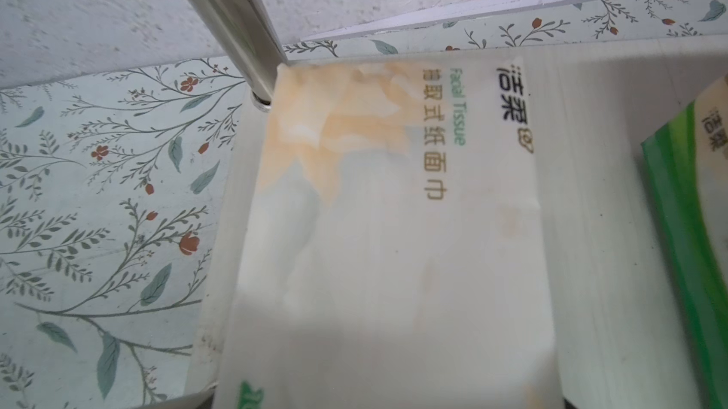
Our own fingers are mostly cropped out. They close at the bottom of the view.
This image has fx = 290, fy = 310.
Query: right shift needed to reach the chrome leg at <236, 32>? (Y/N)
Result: N
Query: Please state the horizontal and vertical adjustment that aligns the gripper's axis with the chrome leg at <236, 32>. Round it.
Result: 7cm to the left and 10cm up
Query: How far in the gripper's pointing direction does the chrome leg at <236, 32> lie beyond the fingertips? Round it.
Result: 9cm
